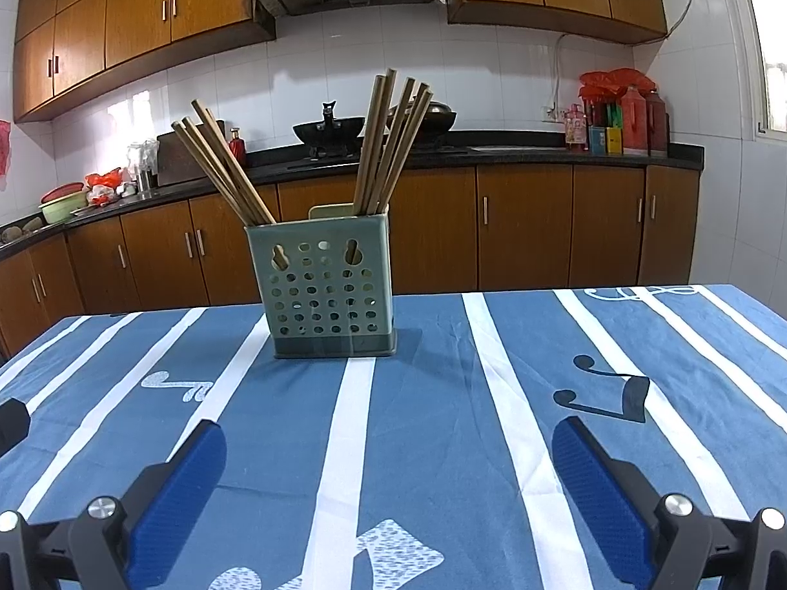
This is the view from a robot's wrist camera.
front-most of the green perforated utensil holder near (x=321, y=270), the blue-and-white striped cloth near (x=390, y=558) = blue-and-white striped cloth
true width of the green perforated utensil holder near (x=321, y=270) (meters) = 0.127
